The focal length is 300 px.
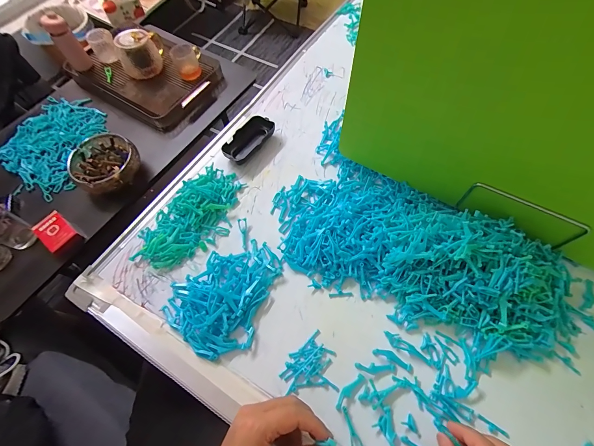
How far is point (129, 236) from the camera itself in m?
0.482

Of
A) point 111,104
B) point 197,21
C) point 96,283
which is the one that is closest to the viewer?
point 96,283

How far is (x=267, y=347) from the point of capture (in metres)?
0.404

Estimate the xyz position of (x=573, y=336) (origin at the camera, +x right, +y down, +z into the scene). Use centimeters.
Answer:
(37.2, 15.2, 40.1)

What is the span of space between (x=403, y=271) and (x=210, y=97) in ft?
2.182

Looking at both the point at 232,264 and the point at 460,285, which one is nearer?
the point at 460,285

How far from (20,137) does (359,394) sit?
94.2 cm

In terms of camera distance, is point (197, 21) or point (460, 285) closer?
point (460, 285)

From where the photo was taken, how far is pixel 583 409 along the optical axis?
0.361 m

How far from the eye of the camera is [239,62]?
1.463 metres

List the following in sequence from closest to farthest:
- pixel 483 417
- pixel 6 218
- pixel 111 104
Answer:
pixel 483 417 → pixel 6 218 → pixel 111 104

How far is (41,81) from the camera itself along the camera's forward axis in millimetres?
1232

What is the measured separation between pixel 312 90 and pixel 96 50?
0.612 metres

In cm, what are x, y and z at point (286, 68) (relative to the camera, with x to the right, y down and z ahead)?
(-2.4, -34.3, 66.2)

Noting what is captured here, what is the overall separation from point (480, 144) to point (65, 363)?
93.7cm

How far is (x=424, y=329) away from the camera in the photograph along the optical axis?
0.407m

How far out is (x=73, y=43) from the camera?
74.7cm

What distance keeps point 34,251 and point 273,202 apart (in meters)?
0.543

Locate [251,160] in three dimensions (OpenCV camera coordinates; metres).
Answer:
(-0.083, -0.114, 0.547)

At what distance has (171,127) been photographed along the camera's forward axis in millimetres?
749

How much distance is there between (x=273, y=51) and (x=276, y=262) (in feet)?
4.528

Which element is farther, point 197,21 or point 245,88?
point 197,21

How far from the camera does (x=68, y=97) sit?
0.834 metres
